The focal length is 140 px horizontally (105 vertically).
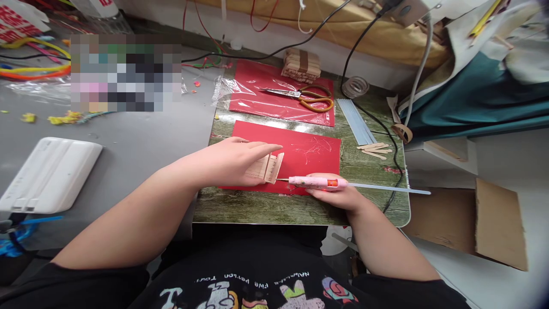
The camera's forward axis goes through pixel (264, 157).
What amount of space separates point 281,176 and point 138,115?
348 mm

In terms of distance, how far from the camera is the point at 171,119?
29.0 cm

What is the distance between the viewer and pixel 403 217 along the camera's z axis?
0.39 meters

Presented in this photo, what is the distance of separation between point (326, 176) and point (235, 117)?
0.885 ft

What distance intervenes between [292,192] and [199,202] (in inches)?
8.11

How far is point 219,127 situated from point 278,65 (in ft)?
1.01

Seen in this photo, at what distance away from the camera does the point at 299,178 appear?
0.26 m

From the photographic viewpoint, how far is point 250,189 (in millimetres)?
301

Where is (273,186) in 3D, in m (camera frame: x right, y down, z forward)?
(0.021, 0.088, 0.311)

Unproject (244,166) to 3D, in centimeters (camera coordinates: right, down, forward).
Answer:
(-3.0, 1.8, 20.9)

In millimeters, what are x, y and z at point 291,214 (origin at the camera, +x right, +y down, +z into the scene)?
(64, 172, 312)

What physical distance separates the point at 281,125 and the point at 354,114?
243 millimetres

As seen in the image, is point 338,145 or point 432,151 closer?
point 338,145

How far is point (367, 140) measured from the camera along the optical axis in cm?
40.5

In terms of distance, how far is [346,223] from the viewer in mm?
341

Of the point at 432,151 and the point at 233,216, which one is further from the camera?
the point at 432,151

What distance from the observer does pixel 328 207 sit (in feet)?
1.10

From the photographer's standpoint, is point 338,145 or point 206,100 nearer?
point 206,100

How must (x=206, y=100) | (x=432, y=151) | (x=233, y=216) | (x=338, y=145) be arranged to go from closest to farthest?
(x=233, y=216), (x=206, y=100), (x=338, y=145), (x=432, y=151)

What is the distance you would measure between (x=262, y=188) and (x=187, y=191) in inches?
6.29

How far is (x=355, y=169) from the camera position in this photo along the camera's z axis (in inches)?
14.89

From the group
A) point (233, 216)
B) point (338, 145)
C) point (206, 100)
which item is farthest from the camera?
point (338, 145)

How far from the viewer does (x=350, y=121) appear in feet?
1.33
